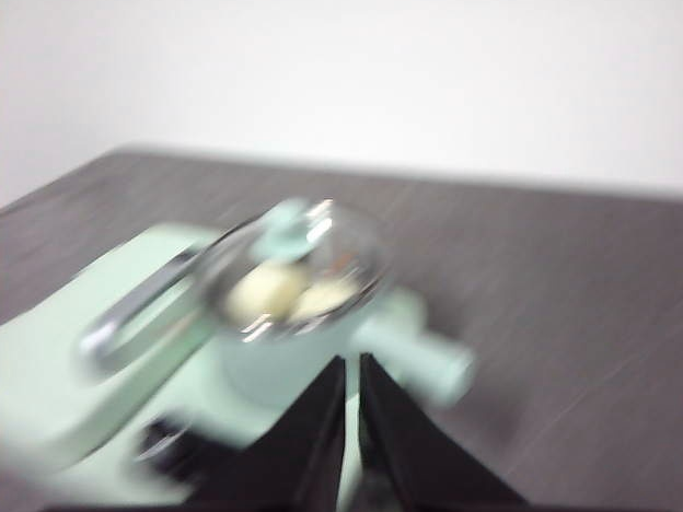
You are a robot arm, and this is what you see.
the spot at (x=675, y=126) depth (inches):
25.1
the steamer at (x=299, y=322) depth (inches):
13.4
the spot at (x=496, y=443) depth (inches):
15.9
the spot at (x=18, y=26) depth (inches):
40.3
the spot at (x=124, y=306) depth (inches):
15.9
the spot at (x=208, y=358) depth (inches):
17.5
